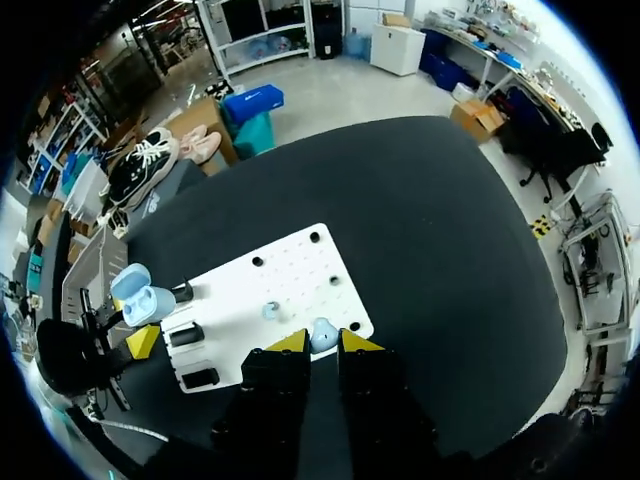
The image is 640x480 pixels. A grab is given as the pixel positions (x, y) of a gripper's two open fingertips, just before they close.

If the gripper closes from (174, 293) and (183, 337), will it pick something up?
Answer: No

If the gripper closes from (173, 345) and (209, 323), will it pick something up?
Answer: Yes

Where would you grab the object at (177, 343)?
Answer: [[185, 322], [196, 351]]

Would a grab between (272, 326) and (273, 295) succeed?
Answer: Yes

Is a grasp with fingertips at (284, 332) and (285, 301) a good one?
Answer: No

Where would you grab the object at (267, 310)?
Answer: [[259, 314], [286, 306]]

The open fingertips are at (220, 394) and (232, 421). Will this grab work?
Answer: No

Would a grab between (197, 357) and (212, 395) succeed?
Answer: Yes

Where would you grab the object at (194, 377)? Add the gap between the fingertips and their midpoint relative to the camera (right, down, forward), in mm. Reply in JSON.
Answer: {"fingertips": [[198, 362], [209, 391]], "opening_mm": 44, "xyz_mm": [-165, 172, 215]}

